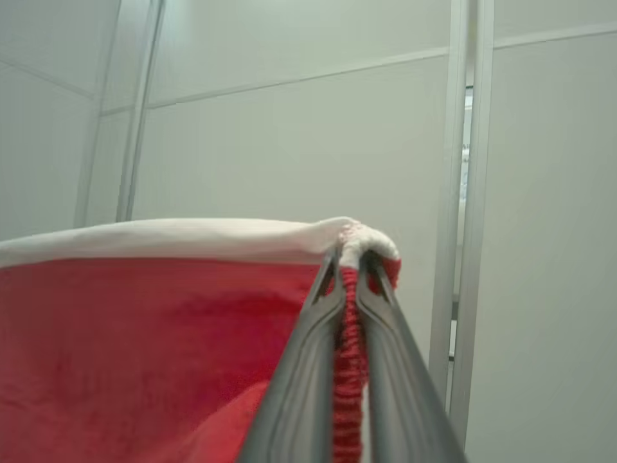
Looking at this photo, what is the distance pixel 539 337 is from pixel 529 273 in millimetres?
82

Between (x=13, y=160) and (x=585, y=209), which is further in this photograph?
(x=13, y=160)

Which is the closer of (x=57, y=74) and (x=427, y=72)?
(x=427, y=72)

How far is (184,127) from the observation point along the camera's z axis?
0.720 m

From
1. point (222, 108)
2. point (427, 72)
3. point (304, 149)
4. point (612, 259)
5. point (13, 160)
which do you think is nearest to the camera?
point (612, 259)

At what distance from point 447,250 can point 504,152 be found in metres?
0.156

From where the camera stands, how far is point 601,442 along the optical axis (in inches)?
13.42

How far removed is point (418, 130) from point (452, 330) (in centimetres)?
29.8

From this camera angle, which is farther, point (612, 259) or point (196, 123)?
point (196, 123)

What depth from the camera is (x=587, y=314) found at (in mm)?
354

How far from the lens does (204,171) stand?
0.680 m

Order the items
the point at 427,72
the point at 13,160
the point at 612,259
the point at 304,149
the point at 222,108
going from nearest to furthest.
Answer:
the point at 612,259, the point at 427,72, the point at 304,149, the point at 222,108, the point at 13,160

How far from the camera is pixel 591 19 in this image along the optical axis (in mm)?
366

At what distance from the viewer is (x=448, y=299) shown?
1.426 feet

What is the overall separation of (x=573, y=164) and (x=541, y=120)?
0.234ft

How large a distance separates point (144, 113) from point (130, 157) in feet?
0.355

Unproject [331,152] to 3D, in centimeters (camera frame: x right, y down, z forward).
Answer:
(4.1, -13.4, 53.1)

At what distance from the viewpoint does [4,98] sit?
2.456 ft

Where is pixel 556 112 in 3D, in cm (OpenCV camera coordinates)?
(32.8, -15.7, 38.1)

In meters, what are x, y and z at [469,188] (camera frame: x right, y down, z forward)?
(0.230, -0.062, 0.430)

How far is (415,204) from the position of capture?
463mm

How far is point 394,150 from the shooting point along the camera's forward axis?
48.1 centimetres

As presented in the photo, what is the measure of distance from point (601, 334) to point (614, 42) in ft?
1.223
